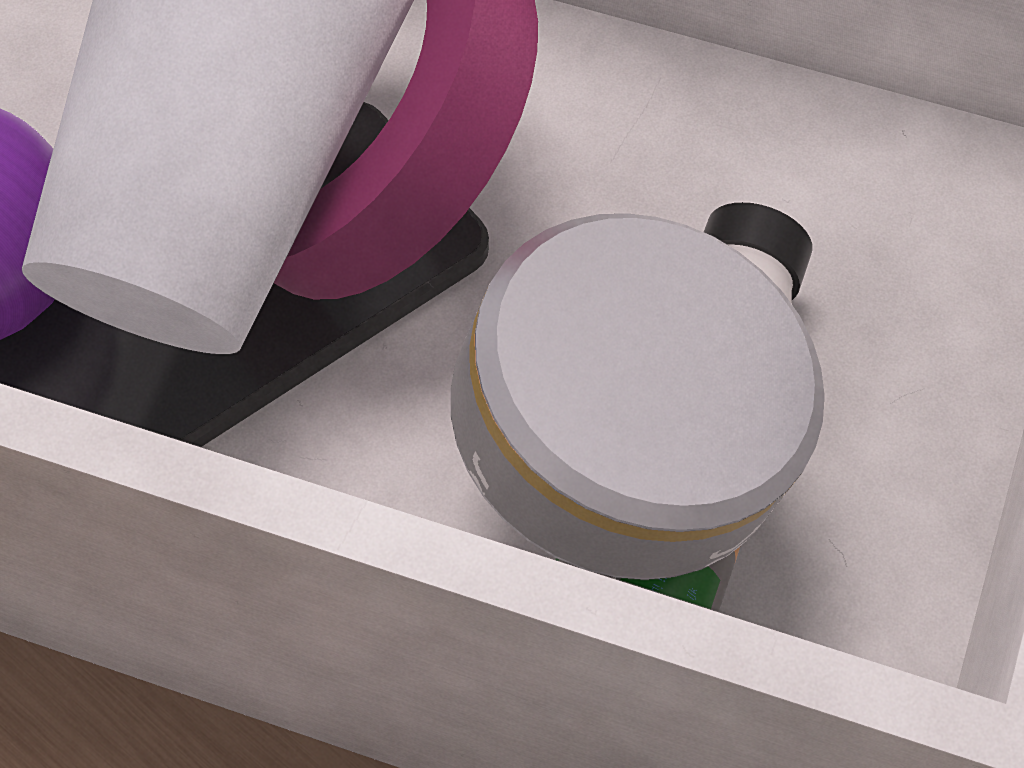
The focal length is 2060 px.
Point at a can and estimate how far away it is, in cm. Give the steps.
Pixel: (635, 396)
Endpoints: (471, 325), (802, 471)
Size in pixels = sqrt((802 - 471)^2 + (471 - 325)^2) = 362 px
Actual size: about 8.3 cm
Depth = focal length * actual size / size in pixels = 2060 * 8.3 / 362 = 47.2 cm
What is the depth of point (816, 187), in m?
0.602
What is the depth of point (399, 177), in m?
0.506
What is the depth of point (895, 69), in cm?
61.1
